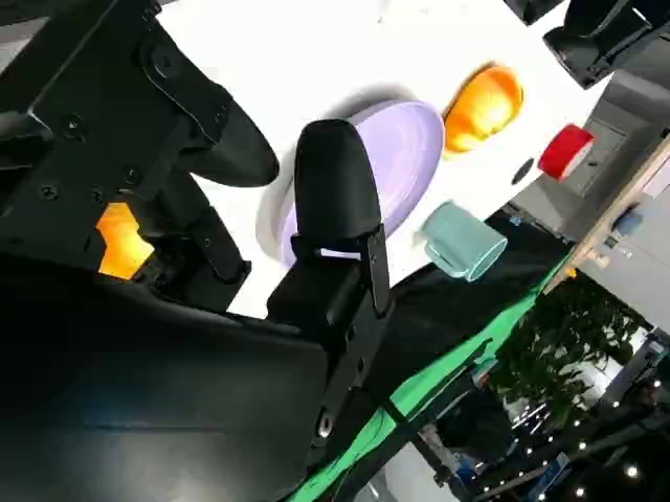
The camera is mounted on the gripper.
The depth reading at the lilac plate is 395 millimetres.
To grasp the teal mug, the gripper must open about 116 millimetres.
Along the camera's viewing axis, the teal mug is 547 millimetres out.
